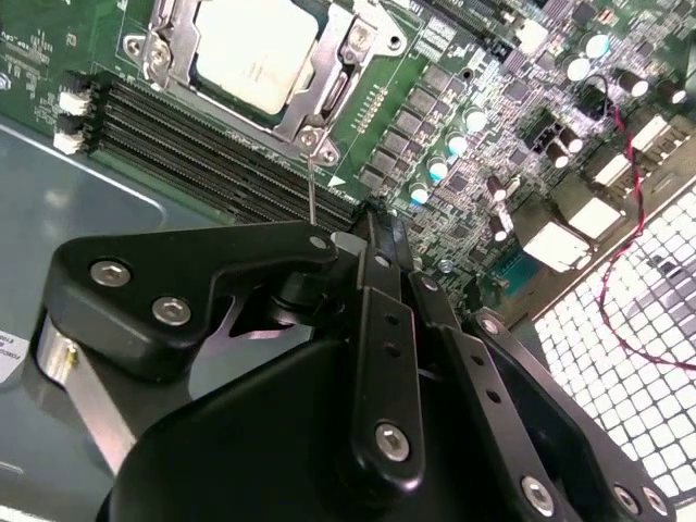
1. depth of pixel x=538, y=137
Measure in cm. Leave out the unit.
18.2
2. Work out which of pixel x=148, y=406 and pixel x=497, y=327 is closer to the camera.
pixel x=148, y=406
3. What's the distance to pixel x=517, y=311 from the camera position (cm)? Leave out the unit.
21.4
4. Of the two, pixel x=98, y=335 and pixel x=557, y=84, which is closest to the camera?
pixel x=98, y=335
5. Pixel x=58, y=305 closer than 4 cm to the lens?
no
